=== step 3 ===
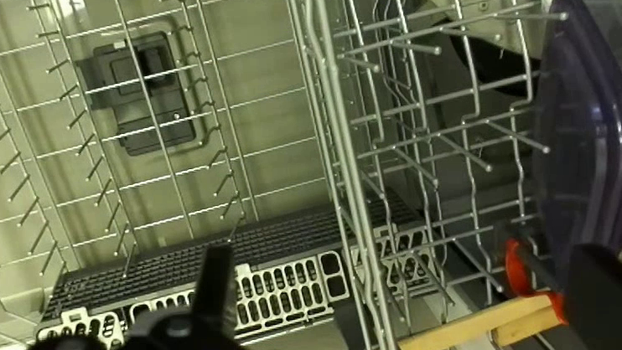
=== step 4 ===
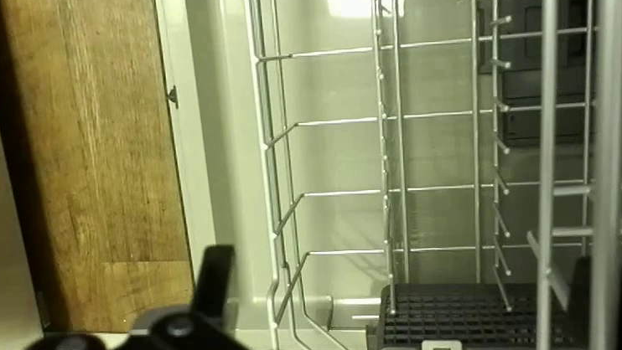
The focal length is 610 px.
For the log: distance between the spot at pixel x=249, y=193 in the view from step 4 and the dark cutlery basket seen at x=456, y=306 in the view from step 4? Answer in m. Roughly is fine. 0.24
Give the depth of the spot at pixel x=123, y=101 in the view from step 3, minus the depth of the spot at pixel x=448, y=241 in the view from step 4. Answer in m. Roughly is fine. 0.17
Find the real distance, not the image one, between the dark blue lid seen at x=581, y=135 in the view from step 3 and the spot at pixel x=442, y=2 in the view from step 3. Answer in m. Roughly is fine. 0.17
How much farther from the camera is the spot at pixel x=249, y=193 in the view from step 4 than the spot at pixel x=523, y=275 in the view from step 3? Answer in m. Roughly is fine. 0.13
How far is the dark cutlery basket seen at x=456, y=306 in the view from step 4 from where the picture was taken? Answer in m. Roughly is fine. 0.50
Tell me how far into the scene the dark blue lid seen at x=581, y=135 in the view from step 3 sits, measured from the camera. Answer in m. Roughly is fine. 0.36
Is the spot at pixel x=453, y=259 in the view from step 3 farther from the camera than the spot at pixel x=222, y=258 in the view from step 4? Yes
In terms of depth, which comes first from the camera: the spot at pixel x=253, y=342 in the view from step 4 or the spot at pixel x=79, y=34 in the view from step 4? spot at pixel x=253, y=342 in the view from step 4
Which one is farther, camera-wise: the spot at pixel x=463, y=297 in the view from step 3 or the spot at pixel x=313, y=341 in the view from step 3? spot at pixel x=313, y=341 in the view from step 3
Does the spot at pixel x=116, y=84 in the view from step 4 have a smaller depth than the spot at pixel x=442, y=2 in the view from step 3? No
